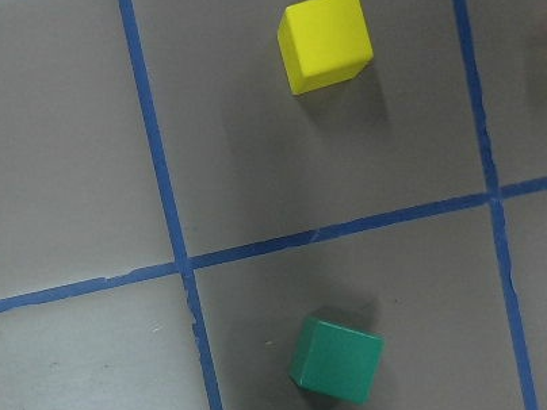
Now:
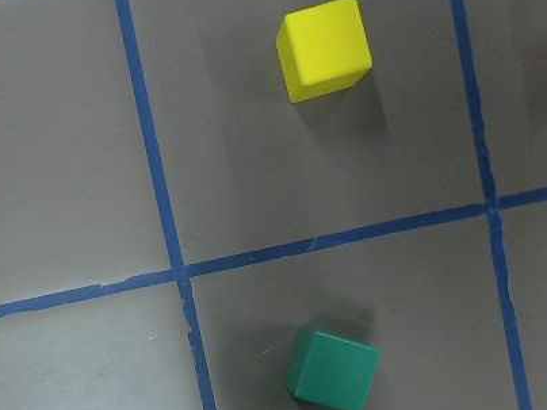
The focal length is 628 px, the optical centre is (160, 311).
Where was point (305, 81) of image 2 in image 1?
[306, 73]
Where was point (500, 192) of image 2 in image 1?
[502, 182]
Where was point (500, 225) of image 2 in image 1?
[502, 214]
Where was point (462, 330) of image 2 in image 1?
[465, 319]
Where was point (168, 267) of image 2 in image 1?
[172, 259]
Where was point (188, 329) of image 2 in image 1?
[192, 321]
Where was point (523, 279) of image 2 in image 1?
[526, 268]
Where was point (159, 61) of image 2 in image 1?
[160, 55]
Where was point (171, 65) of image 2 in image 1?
[173, 59]
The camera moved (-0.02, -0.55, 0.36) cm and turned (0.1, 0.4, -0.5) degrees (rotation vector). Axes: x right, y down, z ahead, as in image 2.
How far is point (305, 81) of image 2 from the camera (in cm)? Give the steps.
In image 1: (306, 73)
Lens distortion: small
Without the rotation = (306, 73) rotated by (-0.1, -0.4, 0.5) degrees = (303, 76)
Shift in y = 76 - 81 = -5 px, too small to triangulate
Depth by eye ≈ 42.5 cm
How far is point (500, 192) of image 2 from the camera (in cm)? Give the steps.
In image 1: (502, 182)
Lens distortion: small
Without the rotation = (502, 182) rotated by (-0.1, -0.4, 0.5) degrees = (497, 187)
Shift in y = 187 - 192 = -5 px, too small to triangulate
Depth by eye ≈ 47.4 cm
